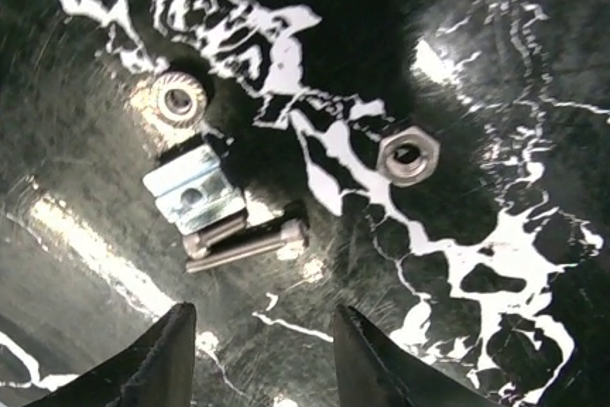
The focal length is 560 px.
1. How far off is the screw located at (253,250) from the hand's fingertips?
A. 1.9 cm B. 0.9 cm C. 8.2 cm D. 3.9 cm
A.
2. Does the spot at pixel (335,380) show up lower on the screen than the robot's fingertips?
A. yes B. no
A.
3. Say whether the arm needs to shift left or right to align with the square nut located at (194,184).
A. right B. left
B.
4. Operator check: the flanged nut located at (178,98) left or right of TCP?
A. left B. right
A.
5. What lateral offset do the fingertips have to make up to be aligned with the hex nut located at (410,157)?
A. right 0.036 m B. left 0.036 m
A.
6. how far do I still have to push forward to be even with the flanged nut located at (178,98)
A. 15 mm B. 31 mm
B.
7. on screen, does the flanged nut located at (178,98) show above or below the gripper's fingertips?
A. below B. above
B.
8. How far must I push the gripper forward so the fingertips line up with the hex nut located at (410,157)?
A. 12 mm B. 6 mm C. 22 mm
C.
